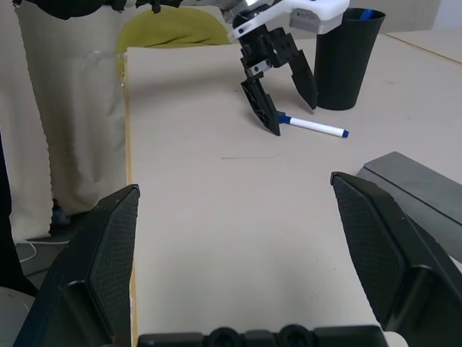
| the black cup at (344, 49) width across | 67 mm |
| the black cup at (344, 49) maximum length | 136 mm |
